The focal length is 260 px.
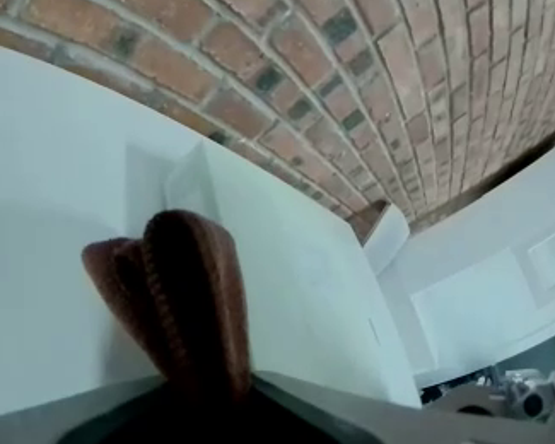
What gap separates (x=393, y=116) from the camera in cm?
50.5

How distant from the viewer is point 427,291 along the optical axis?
1151 millimetres

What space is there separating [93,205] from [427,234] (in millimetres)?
1317

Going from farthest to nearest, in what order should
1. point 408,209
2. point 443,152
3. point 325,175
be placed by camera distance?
point 408,209 > point 443,152 > point 325,175

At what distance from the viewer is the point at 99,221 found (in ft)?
0.49

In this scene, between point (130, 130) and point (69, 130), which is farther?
point (130, 130)

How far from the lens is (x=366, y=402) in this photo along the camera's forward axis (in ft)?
0.21

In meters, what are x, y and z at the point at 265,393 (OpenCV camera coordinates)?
(-0.002, 0.054, 0.072)

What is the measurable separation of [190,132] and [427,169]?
29.33 inches

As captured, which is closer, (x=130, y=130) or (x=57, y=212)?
(x=57, y=212)

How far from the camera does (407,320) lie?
1155 mm

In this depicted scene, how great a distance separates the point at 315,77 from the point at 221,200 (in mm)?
289

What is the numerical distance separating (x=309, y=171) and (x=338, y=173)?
9.0 cm

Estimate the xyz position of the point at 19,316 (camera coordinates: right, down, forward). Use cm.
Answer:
(-12.1, 4.4, 7.9)

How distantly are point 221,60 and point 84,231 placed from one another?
0.26 meters

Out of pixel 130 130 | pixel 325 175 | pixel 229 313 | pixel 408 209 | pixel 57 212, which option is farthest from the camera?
pixel 408 209

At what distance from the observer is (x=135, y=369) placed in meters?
0.12

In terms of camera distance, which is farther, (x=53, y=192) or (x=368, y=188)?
(x=368, y=188)

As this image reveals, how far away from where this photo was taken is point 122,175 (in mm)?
187

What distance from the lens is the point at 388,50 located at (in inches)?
14.16

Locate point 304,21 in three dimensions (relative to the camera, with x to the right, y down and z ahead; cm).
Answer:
(4.3, -24.1, 28.1)

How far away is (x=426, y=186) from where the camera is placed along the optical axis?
912 millimetres

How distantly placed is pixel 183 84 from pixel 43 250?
261 millimetres
